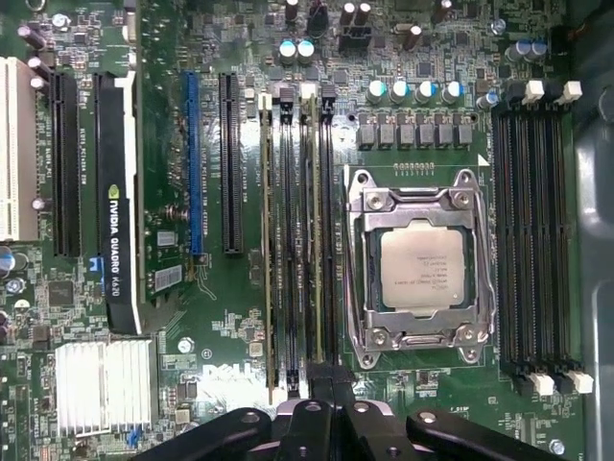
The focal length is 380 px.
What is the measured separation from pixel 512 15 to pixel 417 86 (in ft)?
0.22

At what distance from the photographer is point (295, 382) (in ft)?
0.63

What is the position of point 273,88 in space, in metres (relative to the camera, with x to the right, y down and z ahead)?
(-0.016, -0.077, 0.197)

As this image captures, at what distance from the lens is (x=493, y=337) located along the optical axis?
0.664 feet

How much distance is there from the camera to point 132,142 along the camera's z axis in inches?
4.90

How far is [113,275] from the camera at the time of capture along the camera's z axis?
124 mm

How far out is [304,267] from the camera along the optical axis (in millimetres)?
195

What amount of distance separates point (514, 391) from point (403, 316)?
0.08m

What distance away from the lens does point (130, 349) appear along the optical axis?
0.18 meters

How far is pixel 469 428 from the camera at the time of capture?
102 mm

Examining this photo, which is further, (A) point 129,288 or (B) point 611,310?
(B) point 611,310

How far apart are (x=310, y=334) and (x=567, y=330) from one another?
0.14 metres

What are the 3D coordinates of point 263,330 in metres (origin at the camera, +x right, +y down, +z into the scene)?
(-0.022, 0.049, 0.198)

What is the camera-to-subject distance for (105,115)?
0.12m

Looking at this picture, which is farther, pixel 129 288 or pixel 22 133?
pixel 22 133

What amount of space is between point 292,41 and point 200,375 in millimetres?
179

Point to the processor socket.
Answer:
[421,270]

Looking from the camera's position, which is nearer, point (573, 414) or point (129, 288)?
point (129, 288)
